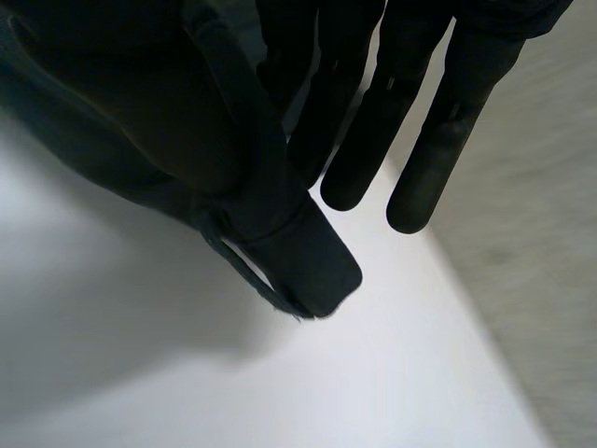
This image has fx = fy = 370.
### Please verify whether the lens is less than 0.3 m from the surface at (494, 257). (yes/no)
No.

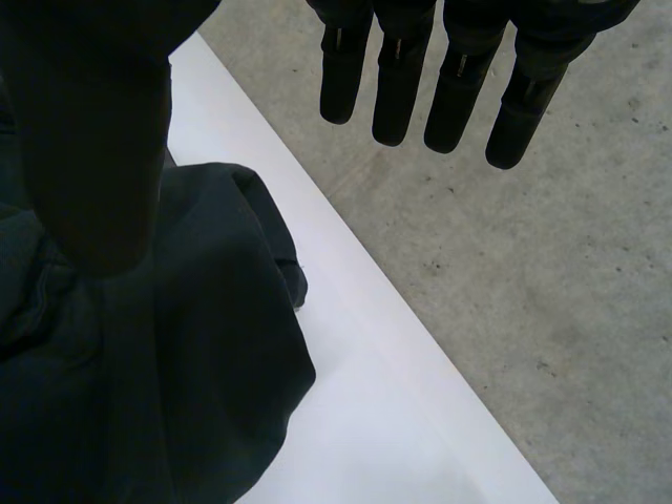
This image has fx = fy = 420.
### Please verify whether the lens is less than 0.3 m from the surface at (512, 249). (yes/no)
No.

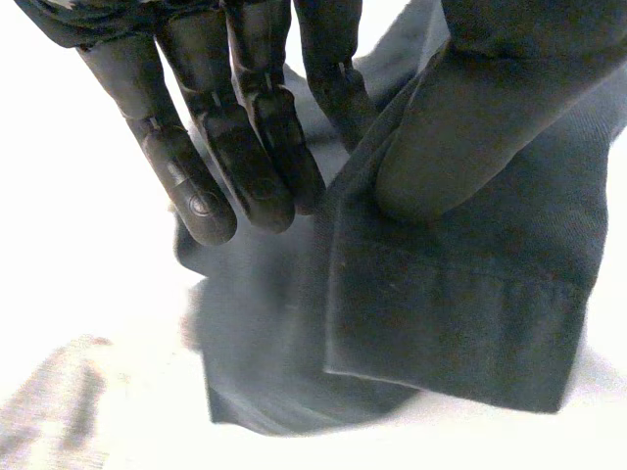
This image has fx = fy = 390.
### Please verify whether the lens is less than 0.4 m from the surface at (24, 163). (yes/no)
No.

